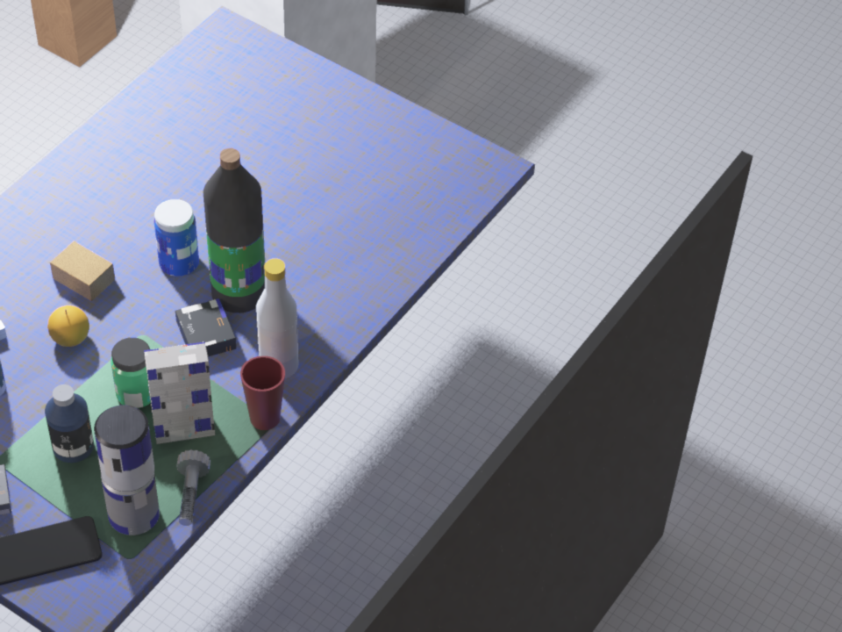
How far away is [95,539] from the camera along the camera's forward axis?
8.824 ft

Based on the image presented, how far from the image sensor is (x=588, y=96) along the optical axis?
4520mm

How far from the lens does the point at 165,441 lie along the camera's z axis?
280.8 centimetres

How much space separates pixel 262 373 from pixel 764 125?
204.7 cm

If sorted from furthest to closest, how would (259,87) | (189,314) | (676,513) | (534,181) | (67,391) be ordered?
(534,181) > (676,513) > (259,87) > (189,314) > (67,391)

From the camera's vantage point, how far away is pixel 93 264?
2.98 metres

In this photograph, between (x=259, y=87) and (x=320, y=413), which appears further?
(x=320, y=413)

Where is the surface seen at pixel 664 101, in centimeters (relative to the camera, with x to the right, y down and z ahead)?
(58.5, -51.5, 451.8)

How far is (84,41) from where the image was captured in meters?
4.49

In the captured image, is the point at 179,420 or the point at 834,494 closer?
the point at 179,420

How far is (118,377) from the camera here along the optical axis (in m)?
2.79

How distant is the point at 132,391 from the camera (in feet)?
9.22

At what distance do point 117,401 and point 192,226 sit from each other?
0.30 metres

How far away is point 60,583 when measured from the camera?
2.65 metres

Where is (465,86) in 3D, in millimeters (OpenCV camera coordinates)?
(107, -553, 4530)

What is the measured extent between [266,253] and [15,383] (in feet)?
1.51

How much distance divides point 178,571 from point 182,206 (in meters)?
0.96
